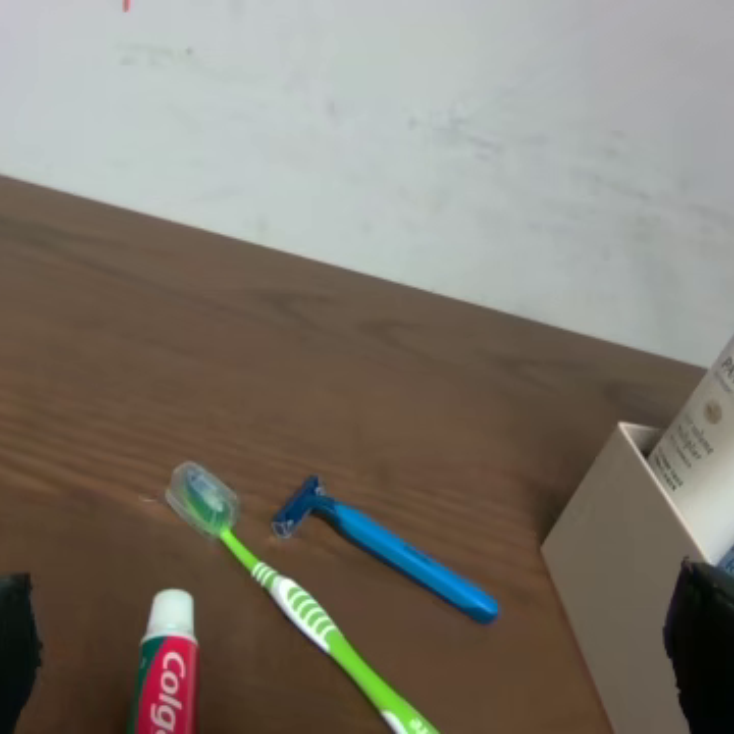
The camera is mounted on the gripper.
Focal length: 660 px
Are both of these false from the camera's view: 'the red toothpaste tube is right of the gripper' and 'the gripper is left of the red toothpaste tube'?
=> yes
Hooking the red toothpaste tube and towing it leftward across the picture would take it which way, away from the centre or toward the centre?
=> away from the centre
